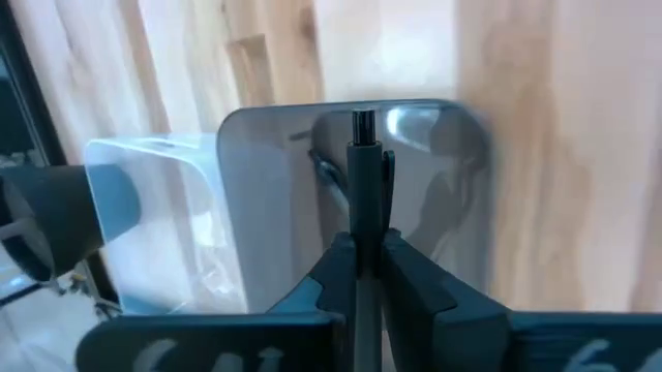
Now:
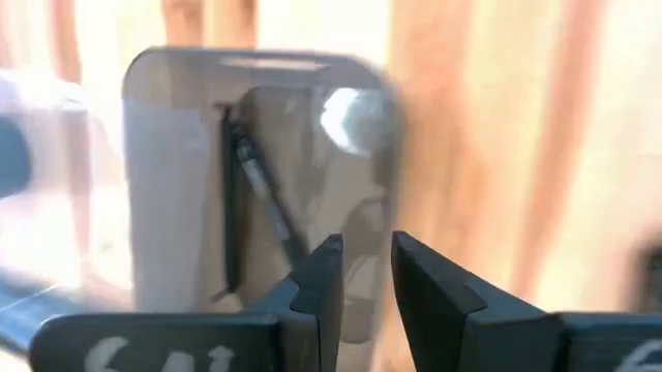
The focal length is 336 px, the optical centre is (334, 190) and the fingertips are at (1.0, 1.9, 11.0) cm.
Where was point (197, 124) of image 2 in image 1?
[278, 155]
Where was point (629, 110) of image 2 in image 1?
out of view
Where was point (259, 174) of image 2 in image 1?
[341, 191]
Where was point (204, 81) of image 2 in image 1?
[279, 122]
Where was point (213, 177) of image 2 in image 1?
[298, 196]
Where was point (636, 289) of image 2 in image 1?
out of view
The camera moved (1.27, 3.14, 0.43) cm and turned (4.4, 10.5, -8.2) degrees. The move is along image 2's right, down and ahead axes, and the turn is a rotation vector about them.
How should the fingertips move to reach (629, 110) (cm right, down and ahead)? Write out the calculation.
Match in image 1: out of view, so can't triangulate
Estimated depth ≈ 16.9 cm
Right of the camera ≈ 15.1 cm
Down from the camera ≈ -4.1 cm
From the fingertips = (right, down, depth) − fingertips = (15.1, -4.1, 16.9) − (1.0, 1.9, 11.0) = (14.1, -6.0, 5.9) cm
Between the fingers? no
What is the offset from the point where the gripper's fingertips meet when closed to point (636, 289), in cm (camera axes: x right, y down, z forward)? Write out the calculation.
Match in image 1: out of view, so can't triangulate
Estimated depth ≈ 18.3 cm
Right of the camera ≈ 16.7 cm
Down from the camera ≈ 5.5 cm
From the fingertips = (right, down, depth) − fingertips = (16.7, 5.5, 18.3) − (1.0, 1.9, 11.0) = (15.7, 3.6, 7.3) cm
Between the fingers? no
